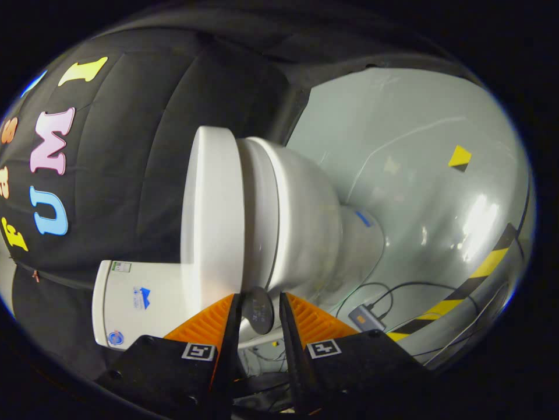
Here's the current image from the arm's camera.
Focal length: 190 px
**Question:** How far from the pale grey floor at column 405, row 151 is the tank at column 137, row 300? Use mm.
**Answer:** roughly 749 mm

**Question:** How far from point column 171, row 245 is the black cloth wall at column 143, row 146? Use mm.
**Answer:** roughly 600 mm

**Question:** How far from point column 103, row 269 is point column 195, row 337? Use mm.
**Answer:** roughly 534 mm

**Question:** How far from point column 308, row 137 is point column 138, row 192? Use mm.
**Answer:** roughly 763 mm

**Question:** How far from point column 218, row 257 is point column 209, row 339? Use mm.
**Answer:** roughly 64 mm

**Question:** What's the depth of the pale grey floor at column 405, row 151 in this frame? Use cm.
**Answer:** roughly 34.7 cm

